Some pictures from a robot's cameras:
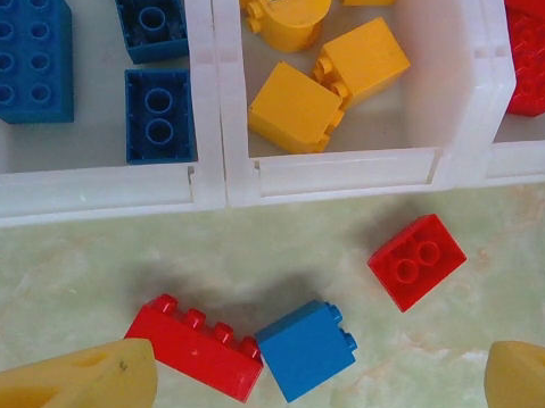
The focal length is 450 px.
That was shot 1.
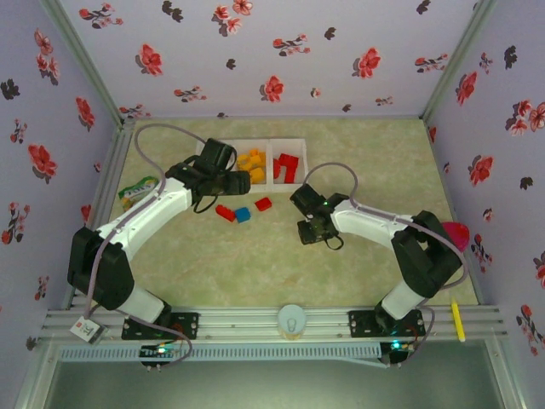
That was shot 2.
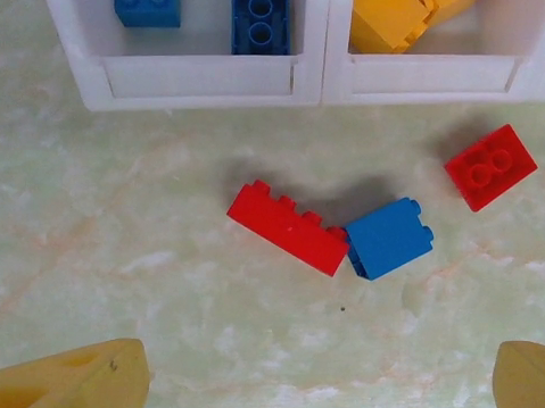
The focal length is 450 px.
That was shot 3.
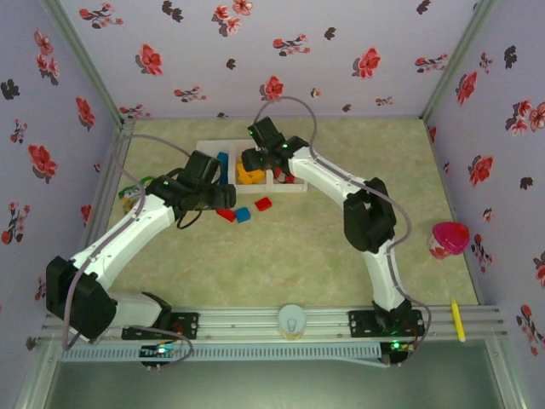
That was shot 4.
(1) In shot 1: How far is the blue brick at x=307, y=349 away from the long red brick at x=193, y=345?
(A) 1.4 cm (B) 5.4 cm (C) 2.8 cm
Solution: (B) 5.4 cm
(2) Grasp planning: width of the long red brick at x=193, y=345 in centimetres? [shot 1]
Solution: 2.4 cm
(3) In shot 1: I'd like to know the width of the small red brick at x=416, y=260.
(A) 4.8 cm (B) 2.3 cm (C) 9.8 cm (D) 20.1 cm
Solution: (A) 4.8 cm
